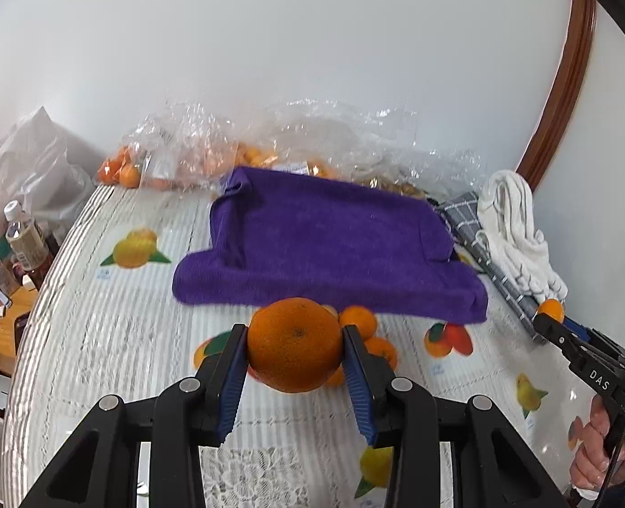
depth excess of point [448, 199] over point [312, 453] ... 34.1 cm
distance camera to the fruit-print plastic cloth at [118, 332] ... 20.8 cm
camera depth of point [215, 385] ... 7.2 cm
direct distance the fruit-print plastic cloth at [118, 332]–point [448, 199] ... 59.5 cm
